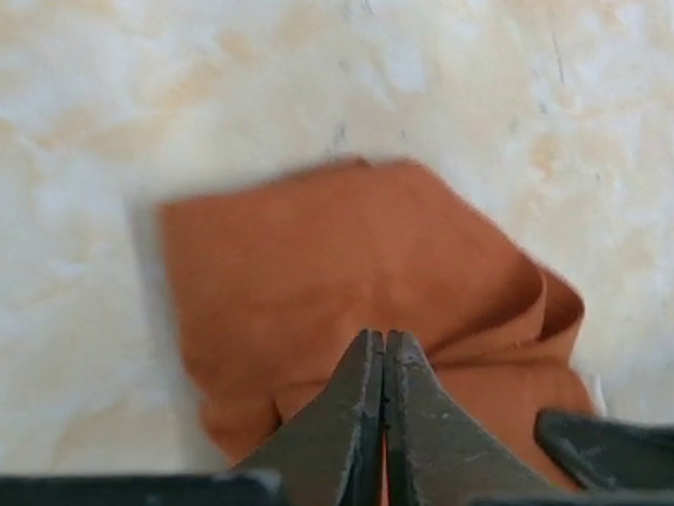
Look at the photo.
distance from camera to the spot at pixel (535, 403)?
(A) 21.2 centimetres
(B) 31.8 centimetres
-> A
Quick one: depth of the spot at pixel (412, 460)?
(A) 8.4 centimetres
(B) 2.5 centimetres
(C) 1.4 centimetres
(D) 4.6 centimetres
-> A
So how far away from us is the spot at pixel (640, 96) in this picture?
(A) 8.5 centimetres
(B) 4.9 centimetres
(C) 14.7 centimetres
(D) 25.4 centimetres
-> D
Please report the distance between the lens and the spot at pixel (23, 120).
(A) 17.4 centimetres
(B) 10.3 centimetres
-> A
please estimate depth for the spot at pixel (419, 335)
(A) 20.5 centimetres
(B) 34.6 centimetres
-> A
Need depth of the spot at pixel (288, 55) from the camera.
(A) 14.2 centimetres
(B) 20.2 centimetres
(C) 9.9 centimetres
-> B
Are the camera and the spot at pixel (431, 110) separated by more than 10 centimetres?
(A) Yes
(B) No
-> A
